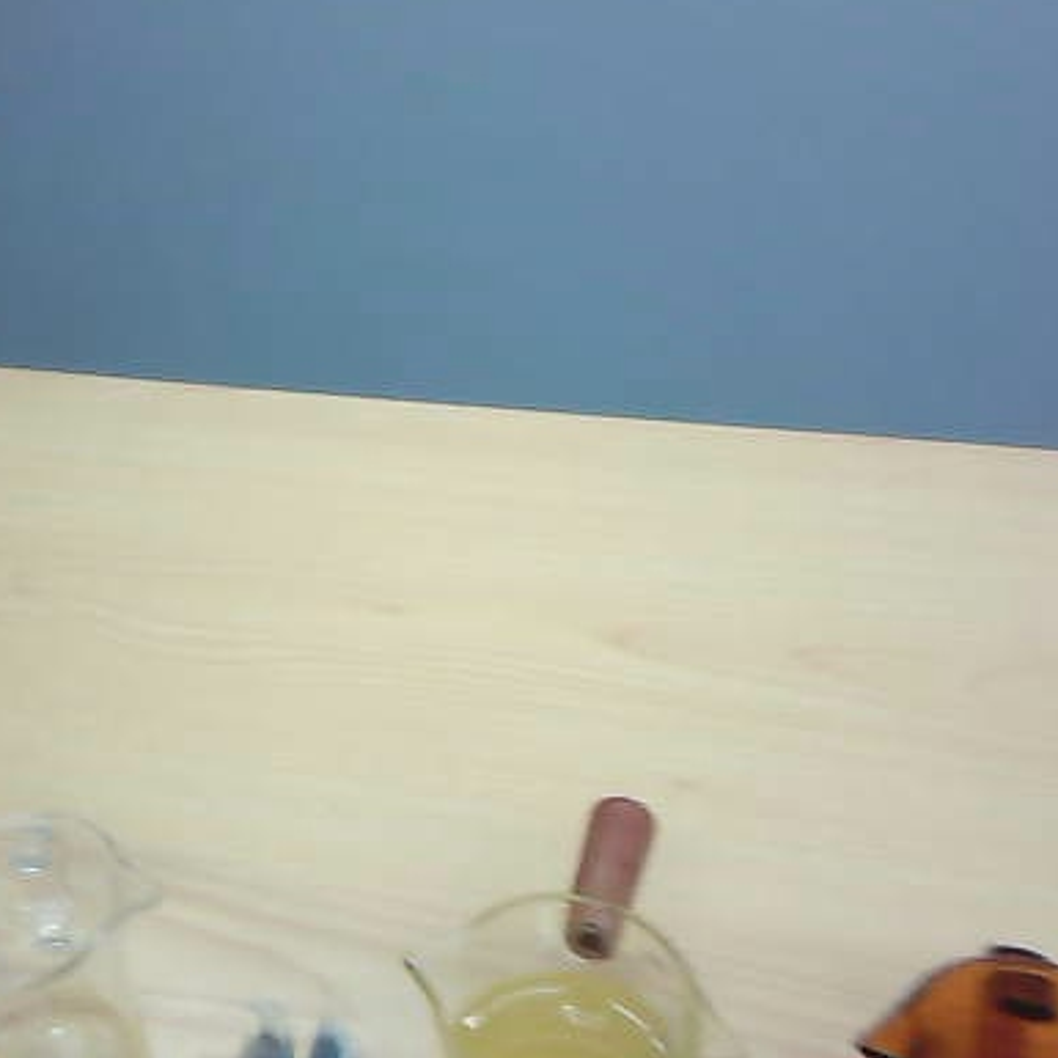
Judging by the image, how wide do you think the reddish-brown stub handle is?
Answer: 1.7 centimetres
What's the depth of the reddish-brown stub handle in this frame?
Answer: 32.4 centimetres
